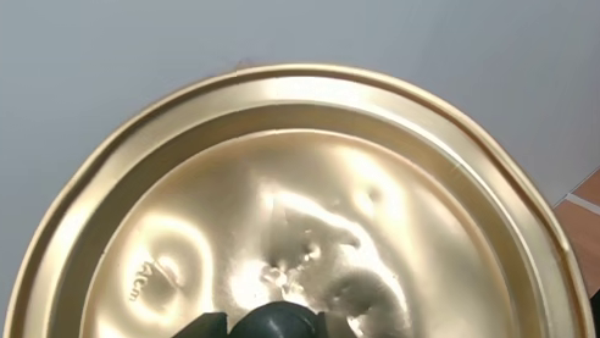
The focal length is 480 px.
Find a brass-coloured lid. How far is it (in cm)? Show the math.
Location: (412, 227)
Edge pixels: (41, 224), (588, 306)
Apparent span = sqrt((588 - 41)^2 + (306 - 224)^2) = 553 px
Physical span ≈ 15.7 cm
Depth = focal length * physical span / apparent span = 480 * 15.7 / 553 = 13.6 cm
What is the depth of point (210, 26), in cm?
31.5
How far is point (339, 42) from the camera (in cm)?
37.1
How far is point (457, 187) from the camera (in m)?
0.14
